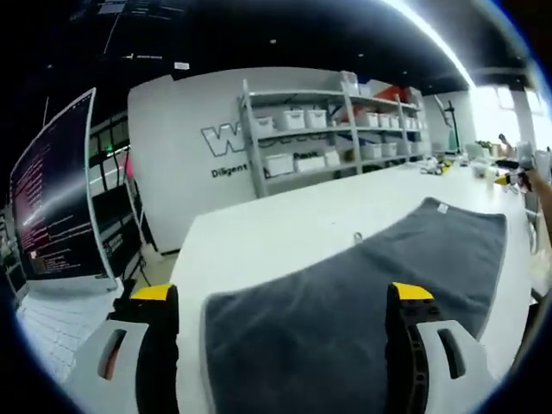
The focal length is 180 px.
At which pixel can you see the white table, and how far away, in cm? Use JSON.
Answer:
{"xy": [259, 234], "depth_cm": 56.5}

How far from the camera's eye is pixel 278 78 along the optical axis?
252.6 cm

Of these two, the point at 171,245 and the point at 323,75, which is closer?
the point at 171,245

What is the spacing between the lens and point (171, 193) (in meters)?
2.249

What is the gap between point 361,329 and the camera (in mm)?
178

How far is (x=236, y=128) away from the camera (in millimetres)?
2474

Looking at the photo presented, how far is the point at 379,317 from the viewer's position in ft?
0.606

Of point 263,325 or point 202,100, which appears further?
point 202,100

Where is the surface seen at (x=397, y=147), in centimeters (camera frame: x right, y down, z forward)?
(246.7, -122.8, 309.6)

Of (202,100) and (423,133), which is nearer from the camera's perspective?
(202,100)

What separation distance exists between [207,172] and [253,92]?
4.134 ft

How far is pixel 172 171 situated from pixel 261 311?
253.2cm

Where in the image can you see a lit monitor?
[53, 198]

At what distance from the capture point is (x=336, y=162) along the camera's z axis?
2.733m

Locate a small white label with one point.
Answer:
(442, 208)

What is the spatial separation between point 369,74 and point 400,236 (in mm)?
4302

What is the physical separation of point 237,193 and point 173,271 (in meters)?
2.277

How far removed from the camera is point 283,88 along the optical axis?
2.589 meters

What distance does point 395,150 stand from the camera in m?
3.014

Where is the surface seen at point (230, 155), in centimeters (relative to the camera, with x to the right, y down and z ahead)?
(-69.7, -72.5, 251.3)
